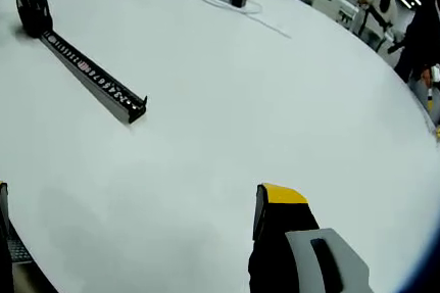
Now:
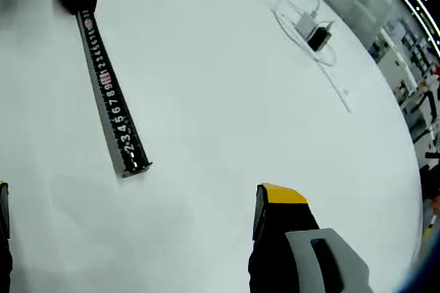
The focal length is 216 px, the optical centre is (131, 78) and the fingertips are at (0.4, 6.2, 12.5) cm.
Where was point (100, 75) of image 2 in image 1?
[78, 65]
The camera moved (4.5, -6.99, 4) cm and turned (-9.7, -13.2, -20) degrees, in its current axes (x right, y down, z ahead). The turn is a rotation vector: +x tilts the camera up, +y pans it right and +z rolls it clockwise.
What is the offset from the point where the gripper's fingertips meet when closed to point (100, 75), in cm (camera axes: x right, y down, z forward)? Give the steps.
In image 1: (78, 65)
Lens distortion: small
With the camera's turn undone = (78, 65) rotated by (9.7, 13.2, 20) degrees = (141, 20)
Shift in y = 20 − 75 = -55 px
Pixels from centre = 20 − 78 = -58 px
Depth = (focal length × move down − pixels from centre × move ahead) / shift = (216 × (-6.99) − (-58) × 4) / (-55) = (-1509.84 − (-232)) / (-55) = -1277.84 / (-55) = 23.2 cm
Right of the camera = (x − centre x) × depth / focal length = (100 − 131) × 23.2 / 216 = -3.3 cm
Down from the camera = (y − centre y) × depth / focal length = (75 − 78) × 23.2 / 216 = -0.3 cm
From the fingertips = (right, down, depth) − fingertips = (-3.3, -0.3, 23.2) − (0.4, 6.2, 12.5) = (-3.7, -6.5, 10.7) cm
If I closed now, would that point be between the fingertips? no
